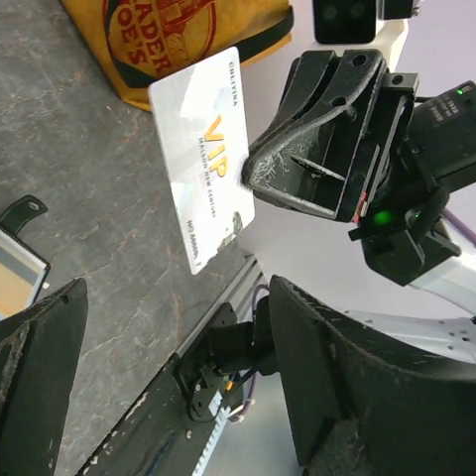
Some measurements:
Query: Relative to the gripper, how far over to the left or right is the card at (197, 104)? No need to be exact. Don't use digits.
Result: Eight millimetres right.
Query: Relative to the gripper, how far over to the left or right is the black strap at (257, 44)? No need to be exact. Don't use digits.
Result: Ninety-seven millimetres right.
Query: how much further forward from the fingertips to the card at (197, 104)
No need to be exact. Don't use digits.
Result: Fifty-six millimetres.
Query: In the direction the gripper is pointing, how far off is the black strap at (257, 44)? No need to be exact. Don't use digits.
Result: Four hundred fifteen millimetres.
